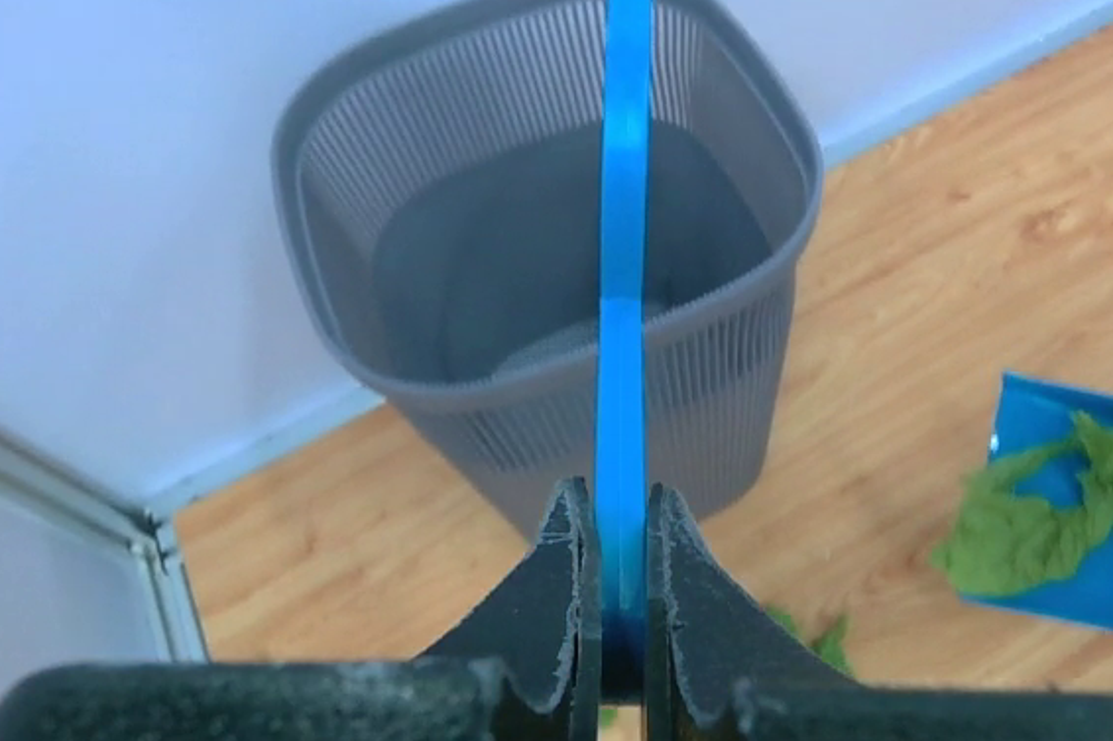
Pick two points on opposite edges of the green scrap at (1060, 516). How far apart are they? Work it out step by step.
Physical span ~ 6.3 cm
Edge pixels: (1040, 446), (1076, 569)
Apparent span = sqrt((1076 - 1040)**2 + (569 - 446)**2) = 128 px
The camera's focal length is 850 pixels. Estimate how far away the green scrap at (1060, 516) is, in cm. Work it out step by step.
Depth = focal length * physical span / apparent span = 850 * 6.3 / 128 = 41.8 cm
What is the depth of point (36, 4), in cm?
40.3
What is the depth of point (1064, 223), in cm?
70.5
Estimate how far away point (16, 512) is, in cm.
58.8
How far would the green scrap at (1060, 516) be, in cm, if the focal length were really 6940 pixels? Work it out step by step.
Depth = focal length * physical span / apparent span = 6940 * 6.3 / 128 = 341.6 cm
